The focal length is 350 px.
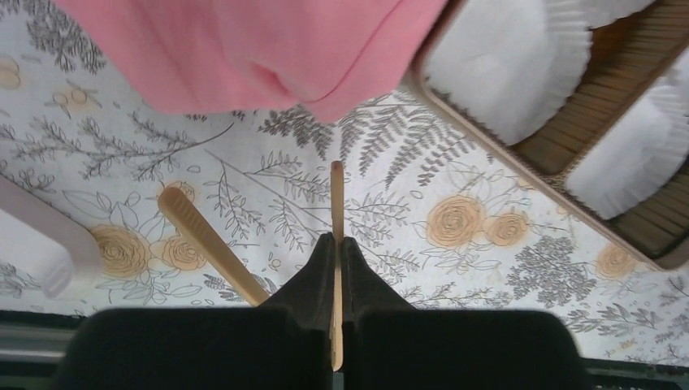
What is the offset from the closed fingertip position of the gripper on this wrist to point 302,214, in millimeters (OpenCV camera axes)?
(-25, -9, 67)

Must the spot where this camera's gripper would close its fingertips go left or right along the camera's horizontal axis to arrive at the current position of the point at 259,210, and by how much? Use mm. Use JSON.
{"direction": "left", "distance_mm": 50}

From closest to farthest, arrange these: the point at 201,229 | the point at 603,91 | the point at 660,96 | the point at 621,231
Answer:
1. the point at 201,229
2. the point at 603,91
3. the point at 660,96
4. the point at 621,231

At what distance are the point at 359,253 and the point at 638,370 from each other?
0.388 m

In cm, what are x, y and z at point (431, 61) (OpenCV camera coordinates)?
(4.5, -7.2, 18.3)

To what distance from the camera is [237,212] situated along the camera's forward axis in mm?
210

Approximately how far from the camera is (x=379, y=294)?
8.5 centimetres

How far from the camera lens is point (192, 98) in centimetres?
15.5

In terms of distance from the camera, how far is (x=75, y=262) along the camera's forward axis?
18.5cm

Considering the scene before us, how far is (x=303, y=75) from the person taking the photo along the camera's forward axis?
0.391 ft

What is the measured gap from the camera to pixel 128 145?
185 millimetres

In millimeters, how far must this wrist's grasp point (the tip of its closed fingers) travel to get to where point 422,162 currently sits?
88

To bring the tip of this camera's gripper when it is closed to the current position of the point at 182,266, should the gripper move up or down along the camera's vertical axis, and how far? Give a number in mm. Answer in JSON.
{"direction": "down", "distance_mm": 24}

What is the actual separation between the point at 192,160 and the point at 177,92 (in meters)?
0.049

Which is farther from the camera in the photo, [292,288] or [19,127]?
[19,127]

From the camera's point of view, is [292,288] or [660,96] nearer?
[292,288]

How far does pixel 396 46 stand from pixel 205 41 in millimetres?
76

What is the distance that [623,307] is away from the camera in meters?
0.293

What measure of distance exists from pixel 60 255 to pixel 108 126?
74 mm

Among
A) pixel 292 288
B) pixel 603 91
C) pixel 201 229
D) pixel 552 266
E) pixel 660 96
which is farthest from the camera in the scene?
pixel 552 266

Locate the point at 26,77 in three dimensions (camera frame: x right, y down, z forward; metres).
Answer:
(-0.153, -0.058, 0.165)

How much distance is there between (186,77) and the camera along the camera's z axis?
148 mm

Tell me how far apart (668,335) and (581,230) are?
0.177 metres

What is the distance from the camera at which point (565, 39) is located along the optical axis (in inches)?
6.95

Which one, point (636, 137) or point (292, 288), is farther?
point (636, 137)

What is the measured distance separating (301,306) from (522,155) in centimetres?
16.1

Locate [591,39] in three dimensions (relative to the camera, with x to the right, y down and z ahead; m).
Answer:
(0.127, -0.082, 0.178)
